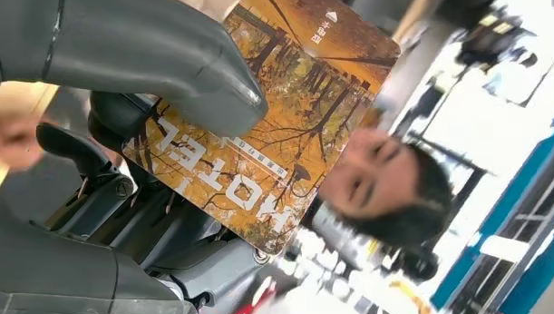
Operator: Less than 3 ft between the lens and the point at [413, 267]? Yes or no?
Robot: no
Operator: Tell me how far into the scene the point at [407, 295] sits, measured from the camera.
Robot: 5.9 ft
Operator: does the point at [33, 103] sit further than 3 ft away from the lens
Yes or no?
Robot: no
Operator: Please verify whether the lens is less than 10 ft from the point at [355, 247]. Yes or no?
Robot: yes
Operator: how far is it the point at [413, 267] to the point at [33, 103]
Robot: 6.2 ft
